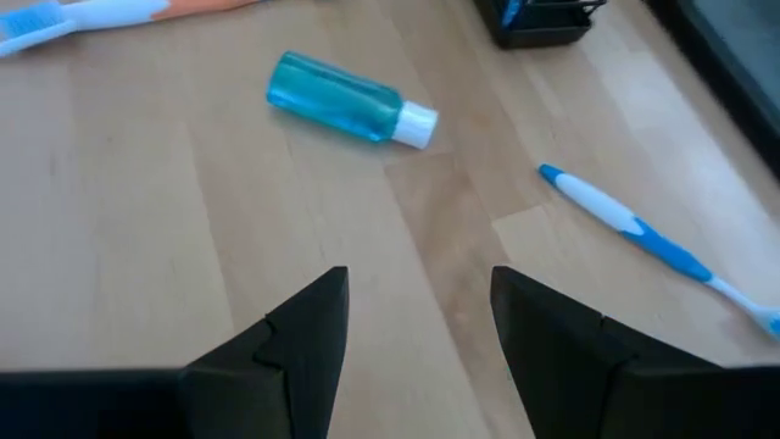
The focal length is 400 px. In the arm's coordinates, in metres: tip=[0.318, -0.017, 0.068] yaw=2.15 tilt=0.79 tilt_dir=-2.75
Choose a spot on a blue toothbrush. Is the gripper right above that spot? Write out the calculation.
Blue toothbrush: at (657, 244)
Where the gripper would land: (376, 327)
Offset right in the picture: about 0.167 m
Offset up in the picture: about 0.052 m
Picture right, in the arm's axes = (cos(yaw), sin(yaw)) = (cos(2.15), sin(2.15)) = (-0.547, 0.837)
Picture up, in the arm's axes = (-sin(yaw), cos(yaw)) = (-0.837, -0.547)
Move = offset right * picture right + offset up * picture up = 0.167 * (-0.547, 0.837) + 0.052 * (-0.837, -0.547) = (-0.135, 0.111) m
Target = tip + move = (0.318, -0.017) + (-0.135, 0.111) = (0.183, 0.094) m
Length of the move = sqrt((-0.135)^2 + 0.111^2) = 0.175 m
Lined up (within 0.02 m)? 0.175 >= 0.02, so no
